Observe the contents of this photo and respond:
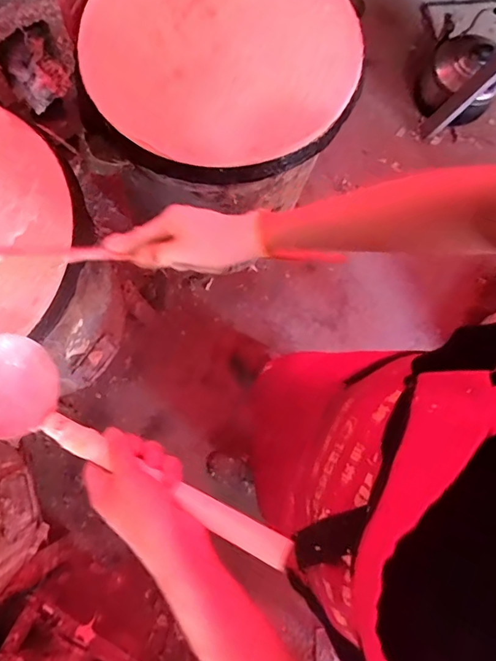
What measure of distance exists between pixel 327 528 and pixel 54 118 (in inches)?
43.85

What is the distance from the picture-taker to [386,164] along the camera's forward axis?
150.8 cm

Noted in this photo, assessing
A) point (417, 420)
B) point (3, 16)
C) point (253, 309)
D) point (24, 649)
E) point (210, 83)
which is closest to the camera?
point (417, 420)

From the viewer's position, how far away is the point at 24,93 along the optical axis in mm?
949

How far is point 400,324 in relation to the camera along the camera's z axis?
1.45 m

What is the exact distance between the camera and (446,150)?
1587 millimetres

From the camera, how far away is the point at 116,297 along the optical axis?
0.89 meters

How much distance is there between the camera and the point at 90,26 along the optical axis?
0.60 m

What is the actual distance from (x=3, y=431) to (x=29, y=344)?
3.28 inches

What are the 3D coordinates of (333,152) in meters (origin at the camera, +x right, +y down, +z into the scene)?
(0.253, -0.562, 1.485)

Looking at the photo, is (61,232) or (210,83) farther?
(210,83)

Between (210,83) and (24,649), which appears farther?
(24,649)

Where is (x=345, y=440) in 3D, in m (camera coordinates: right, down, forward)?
(0.085, 0.097, 0.468)

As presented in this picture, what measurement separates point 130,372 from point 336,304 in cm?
61.7

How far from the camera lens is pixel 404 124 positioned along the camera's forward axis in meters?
1.56

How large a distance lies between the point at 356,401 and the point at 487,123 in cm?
147.5

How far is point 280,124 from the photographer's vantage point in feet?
2.00

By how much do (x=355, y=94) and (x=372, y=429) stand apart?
1.433 ft

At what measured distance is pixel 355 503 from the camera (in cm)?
42.2

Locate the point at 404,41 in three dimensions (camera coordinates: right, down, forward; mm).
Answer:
(503, -969, 1592)

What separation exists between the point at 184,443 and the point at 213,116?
0.90 meters

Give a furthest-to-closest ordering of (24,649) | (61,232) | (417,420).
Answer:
(24,649), (61,232), (417,420)

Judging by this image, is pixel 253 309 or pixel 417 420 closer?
pixel 417 420
